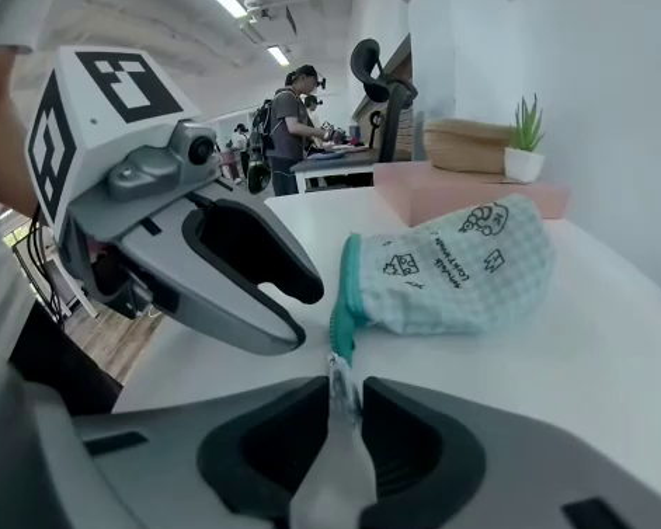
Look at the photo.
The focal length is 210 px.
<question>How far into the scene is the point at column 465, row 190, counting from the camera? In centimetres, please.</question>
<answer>Estimated at 24.5 centimetres.</answer>
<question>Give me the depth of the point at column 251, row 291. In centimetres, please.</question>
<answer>The depth is 9.9 centimetres.</answer>
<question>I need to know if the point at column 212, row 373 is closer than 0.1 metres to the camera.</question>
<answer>no</answer>
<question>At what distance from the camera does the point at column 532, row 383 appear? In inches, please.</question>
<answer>3.2 inches.</answer>
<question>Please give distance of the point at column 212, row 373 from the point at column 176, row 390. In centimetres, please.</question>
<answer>Around 3.1 centimetres, point to point.</answer>
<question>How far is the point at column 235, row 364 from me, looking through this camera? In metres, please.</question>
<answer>Roughly 0.132 metres from the viewpoint.</answer>
